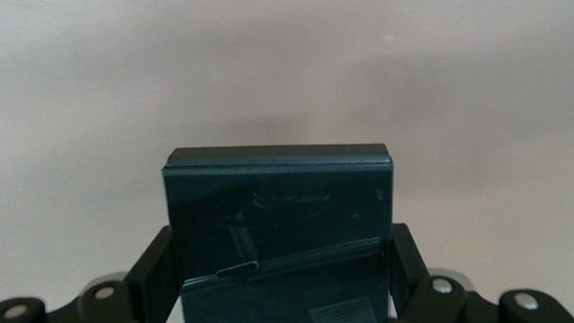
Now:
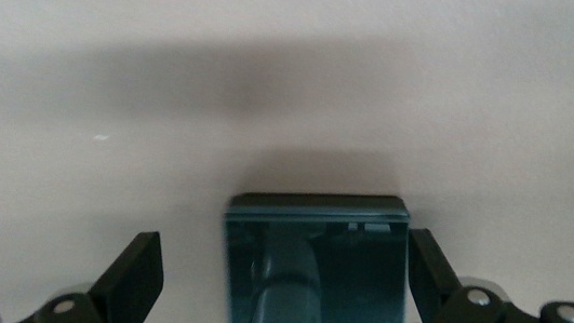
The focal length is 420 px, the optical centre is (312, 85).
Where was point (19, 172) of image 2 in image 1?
[542, 49]
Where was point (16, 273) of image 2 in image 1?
[533, 131]
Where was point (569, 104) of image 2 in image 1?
out of view
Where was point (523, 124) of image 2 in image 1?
out of view
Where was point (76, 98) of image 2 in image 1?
out of view
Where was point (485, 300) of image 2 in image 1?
on the gripper
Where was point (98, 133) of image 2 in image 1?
out of view
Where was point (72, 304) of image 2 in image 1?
on the gripper
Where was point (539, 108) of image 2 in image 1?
out of view
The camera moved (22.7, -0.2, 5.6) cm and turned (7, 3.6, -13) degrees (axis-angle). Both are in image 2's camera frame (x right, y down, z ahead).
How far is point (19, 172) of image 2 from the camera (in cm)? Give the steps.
Same point in image 1: (542, 49)
Lens distortion: small
Corrected for the turn = (542, 49) rotated by (-7, -3.6, 13) degrees = (506, 149)
Shift in x = 506 − 19 = 487 px
Pixels from centre = 506 − 312 = 194 px
Depth = (focal length × move right − pixels from centre × move ahead) ÷ shift = (420 × 22.7 − 194 × 5.6) ÷ 487 = (9534 − 1086.4) ÷ 487 = 8447.6 ÷ 487 = 17.3 cm
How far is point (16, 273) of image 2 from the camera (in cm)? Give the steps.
Same point in image 1: (533, 131)
Lens distortion: small
Corrected for the turn = (533, 131) rotated by (-7, -3.6, 13) degrees = (485, 227)
Shift in x = 485 − 16 = 469 px
Pixels from centre = 485 − 312 = 173 px
Depth = (focal length × move right − pixels from centre × move ahead) ÷ shift = (420 × 22.7 − 173 × 5.6) ÷ 469 = (9534 − 968.8) ÷ 469 = 8565.2 ÷ 469 = 18.3 cm
